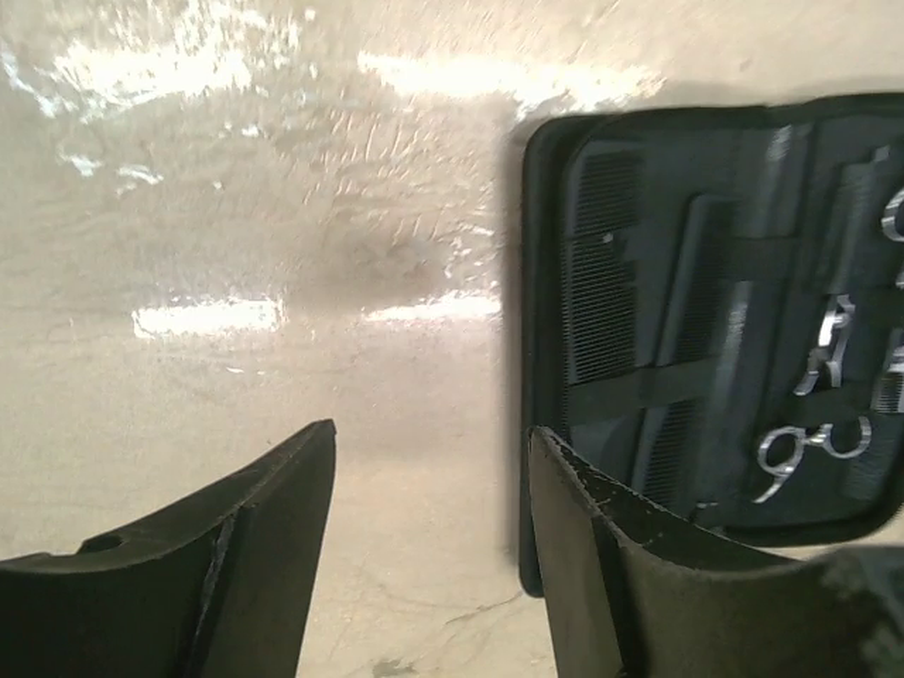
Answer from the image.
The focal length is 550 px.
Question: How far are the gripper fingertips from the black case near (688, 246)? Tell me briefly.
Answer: It's 13.4 cm.

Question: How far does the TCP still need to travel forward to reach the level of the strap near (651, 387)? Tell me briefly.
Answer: Around 6.2 cm forward.

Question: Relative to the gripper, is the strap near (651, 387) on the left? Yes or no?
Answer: no

